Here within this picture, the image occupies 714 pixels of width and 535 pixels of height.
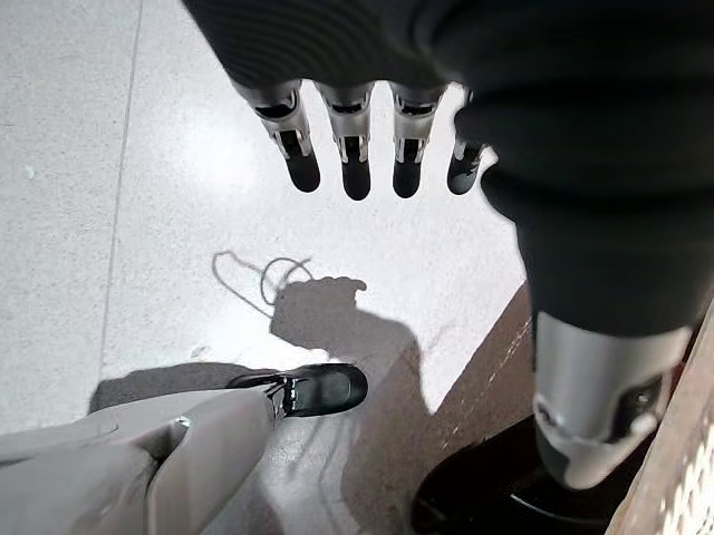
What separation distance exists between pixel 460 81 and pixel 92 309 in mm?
554

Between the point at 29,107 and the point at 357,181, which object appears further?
the point at 29,107

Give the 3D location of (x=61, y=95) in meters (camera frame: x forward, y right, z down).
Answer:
(0.502, -0.440, -0.282)

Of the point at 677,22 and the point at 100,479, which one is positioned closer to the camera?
the point at 677,22

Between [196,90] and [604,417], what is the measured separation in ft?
2.161

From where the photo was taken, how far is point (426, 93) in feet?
0.396

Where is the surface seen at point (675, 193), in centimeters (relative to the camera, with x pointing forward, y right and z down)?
(4.8, 4.3, -1.3)

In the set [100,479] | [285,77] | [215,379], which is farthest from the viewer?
[215,379]

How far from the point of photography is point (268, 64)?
3.10 inches

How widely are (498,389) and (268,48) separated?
1.903 feet

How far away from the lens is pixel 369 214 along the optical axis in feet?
1.866

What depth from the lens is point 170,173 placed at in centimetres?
51.3

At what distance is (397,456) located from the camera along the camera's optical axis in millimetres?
513

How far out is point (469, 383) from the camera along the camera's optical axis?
0.553m

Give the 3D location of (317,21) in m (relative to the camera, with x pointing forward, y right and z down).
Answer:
(0.066, -0.009, -0.050)

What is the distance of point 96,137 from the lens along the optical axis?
0.500 metres

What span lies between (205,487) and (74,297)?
1.311 feet

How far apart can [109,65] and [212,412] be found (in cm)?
58.3

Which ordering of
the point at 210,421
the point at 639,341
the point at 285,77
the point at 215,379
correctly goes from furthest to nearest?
the point at 215,379 → the point at 210,421 → the point at 285,77 → the point at 639,341

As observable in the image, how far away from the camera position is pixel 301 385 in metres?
0.470

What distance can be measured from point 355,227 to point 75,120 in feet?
1.410

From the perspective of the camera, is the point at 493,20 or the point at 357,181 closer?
the point at 493,20

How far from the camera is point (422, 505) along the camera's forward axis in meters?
0.486
